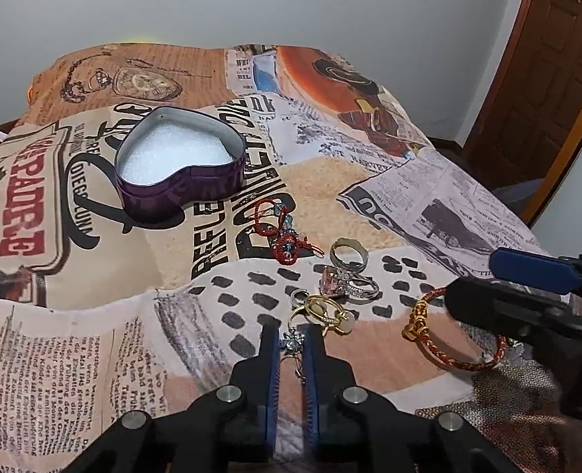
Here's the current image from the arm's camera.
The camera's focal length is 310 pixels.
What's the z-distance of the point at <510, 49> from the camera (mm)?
1362 mm
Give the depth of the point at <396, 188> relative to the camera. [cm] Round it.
28 cm
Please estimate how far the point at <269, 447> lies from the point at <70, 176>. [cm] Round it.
26 cm
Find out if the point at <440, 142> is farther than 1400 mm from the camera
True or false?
true
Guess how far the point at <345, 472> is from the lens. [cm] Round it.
8 cm
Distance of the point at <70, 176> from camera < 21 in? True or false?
true
